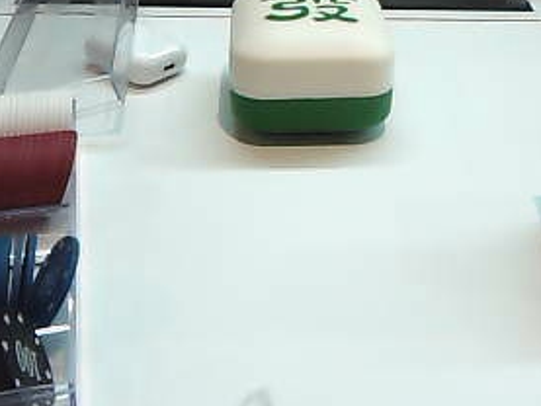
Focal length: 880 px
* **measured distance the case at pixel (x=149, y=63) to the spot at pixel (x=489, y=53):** 219 mm.
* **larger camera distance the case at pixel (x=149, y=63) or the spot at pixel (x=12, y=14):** The spot at pixel (x=12, y=14).
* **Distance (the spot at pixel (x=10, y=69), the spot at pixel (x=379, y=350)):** 316 mm.
